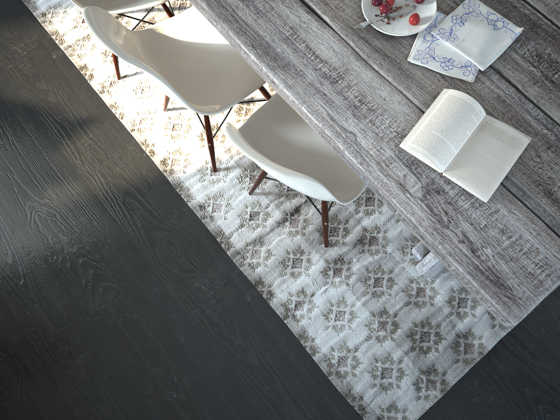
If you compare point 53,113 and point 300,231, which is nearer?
point 300,231

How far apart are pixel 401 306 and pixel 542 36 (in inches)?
40.6

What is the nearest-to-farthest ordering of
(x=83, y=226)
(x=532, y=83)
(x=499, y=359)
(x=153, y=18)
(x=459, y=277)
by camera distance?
(x=459, y=277)
(x=532, y=83)
(x=499, y=359)
(x=83, y=226)
(x=153, y=18)

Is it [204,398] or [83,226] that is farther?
[83,226]

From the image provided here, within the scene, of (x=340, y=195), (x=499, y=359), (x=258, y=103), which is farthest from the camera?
(x=258, y=103)

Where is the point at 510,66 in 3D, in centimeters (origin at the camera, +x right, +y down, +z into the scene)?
(61, -38, 129)

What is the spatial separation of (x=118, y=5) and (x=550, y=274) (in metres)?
1.72

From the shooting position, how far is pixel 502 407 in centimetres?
174

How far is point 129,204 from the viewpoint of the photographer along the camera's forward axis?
2056 millimetres

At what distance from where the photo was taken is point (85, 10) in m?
1.40

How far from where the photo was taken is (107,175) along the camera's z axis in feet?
6.91

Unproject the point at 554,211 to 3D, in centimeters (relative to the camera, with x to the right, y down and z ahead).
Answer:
(65, 0, 115)

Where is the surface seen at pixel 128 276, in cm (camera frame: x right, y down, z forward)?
(-61, 27, 196)

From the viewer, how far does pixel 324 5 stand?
137 centimetres

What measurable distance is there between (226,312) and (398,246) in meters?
0.73

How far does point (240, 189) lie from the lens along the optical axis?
80.7 inches

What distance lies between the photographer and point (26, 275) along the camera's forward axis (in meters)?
1.98

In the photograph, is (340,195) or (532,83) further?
(340,195)

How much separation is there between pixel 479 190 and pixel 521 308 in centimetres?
28

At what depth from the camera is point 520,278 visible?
3.64 feet

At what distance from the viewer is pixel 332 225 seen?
1.98 m

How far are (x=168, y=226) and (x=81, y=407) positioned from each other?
2.46 feet

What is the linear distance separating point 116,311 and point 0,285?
1.65 feet
